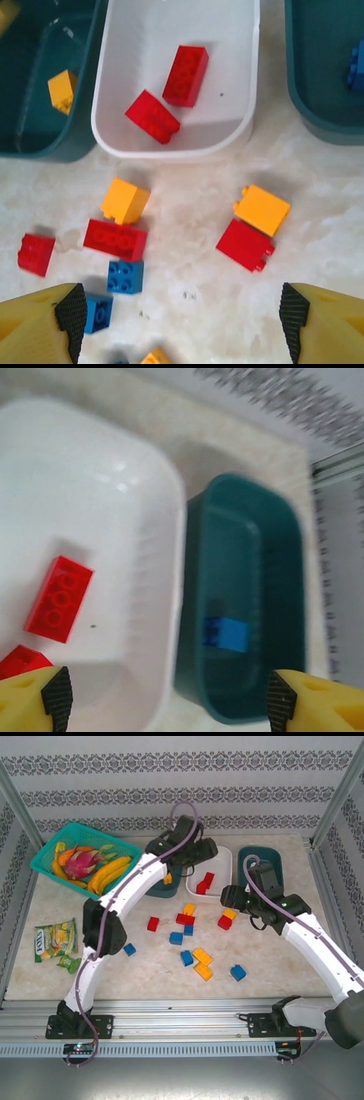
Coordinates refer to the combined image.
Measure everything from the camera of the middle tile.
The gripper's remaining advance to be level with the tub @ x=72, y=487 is 23.1 centimetres.
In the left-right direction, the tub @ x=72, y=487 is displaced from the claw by 8.9 centimetres to the left.
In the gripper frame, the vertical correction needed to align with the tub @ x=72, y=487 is 0.4 centimetres up.
